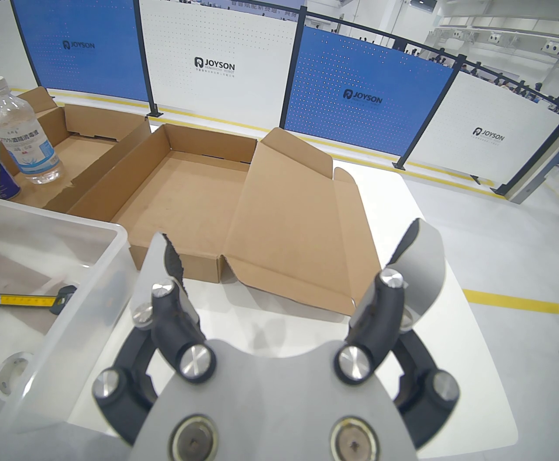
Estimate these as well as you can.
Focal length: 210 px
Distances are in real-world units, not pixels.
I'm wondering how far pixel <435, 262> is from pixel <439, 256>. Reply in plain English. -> Pixel <439, 256> and pixel <435, 262> are 0.4 cm apart.
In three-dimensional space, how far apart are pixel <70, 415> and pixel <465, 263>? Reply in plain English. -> The actual distance between pixel <70, 415> and pixel <465, 263> is close to 205.0 cm.
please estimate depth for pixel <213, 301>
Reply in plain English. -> Relative to the camera, pixel <213, 301> sits at a depth of 28.1 cm.
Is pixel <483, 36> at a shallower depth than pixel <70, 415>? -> no
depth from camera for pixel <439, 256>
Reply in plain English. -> The camera sees pixel <439, 256> at a depth of 8.4 cm.
